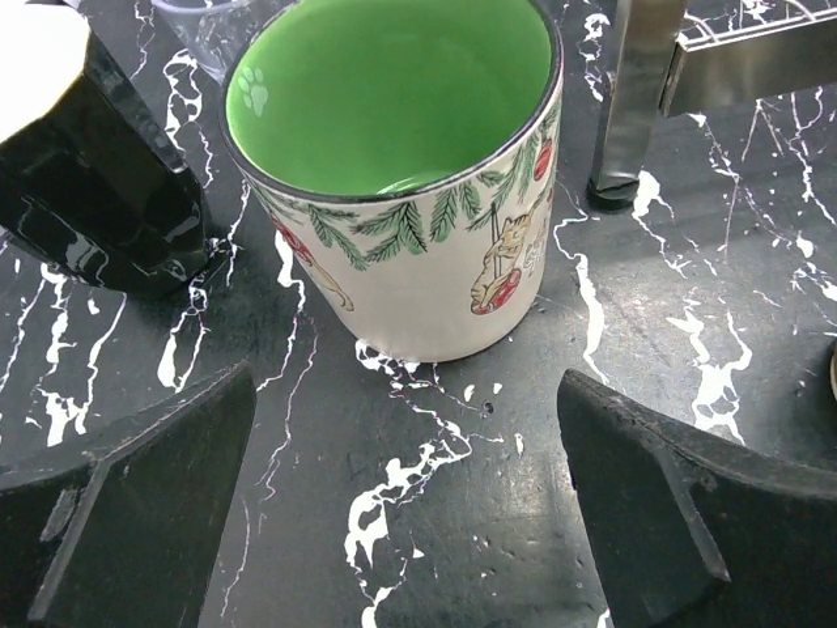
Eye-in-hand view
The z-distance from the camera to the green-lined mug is 22.1 centimetres.
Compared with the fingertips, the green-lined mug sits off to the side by 0.7 centimetres left.
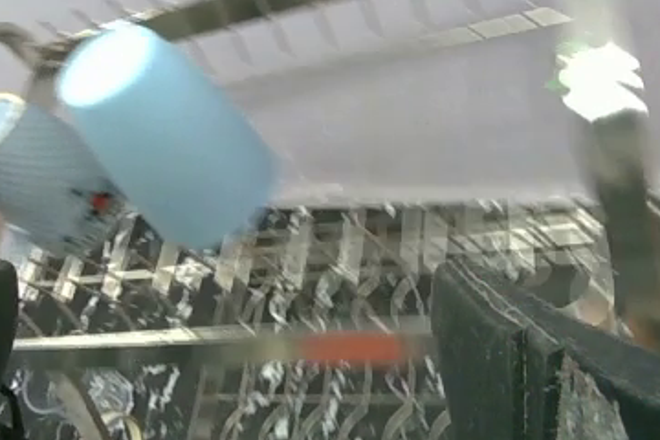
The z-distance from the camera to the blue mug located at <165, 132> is 33.6 centimetres.
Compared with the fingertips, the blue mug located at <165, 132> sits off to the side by 3.5 centimetres left.
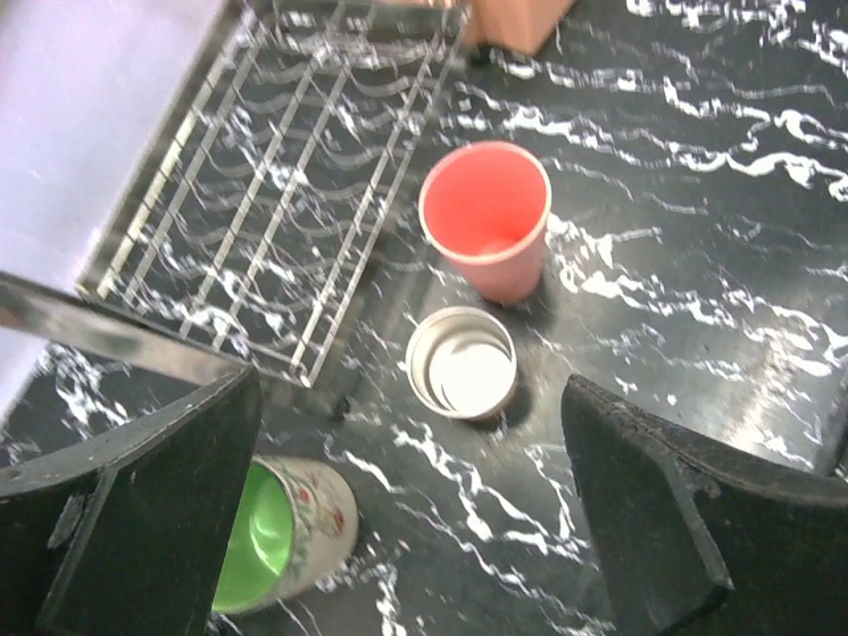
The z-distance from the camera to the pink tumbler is 40.1 centimetres.
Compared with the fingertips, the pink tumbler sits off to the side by 5.4 centimetres right.
